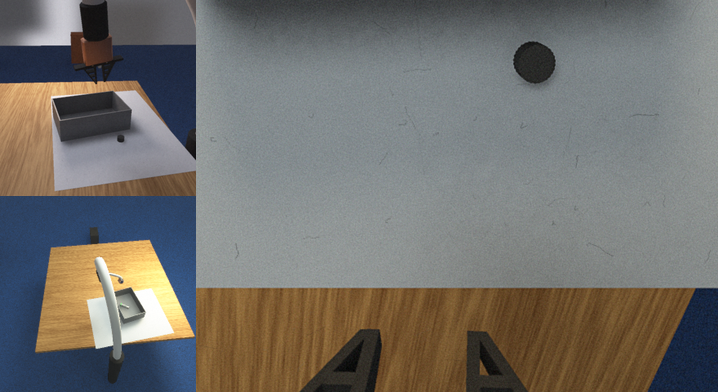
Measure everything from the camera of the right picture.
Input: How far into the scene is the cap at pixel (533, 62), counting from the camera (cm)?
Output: 27.7 centimeters
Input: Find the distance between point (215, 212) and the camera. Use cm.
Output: 30.7 centimeters
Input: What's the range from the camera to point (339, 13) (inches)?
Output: 10.5 inches
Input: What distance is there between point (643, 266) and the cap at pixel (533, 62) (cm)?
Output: 18.3 centimeters
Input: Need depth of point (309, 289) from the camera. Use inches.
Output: 13.4 inches
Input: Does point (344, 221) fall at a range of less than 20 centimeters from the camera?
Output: no
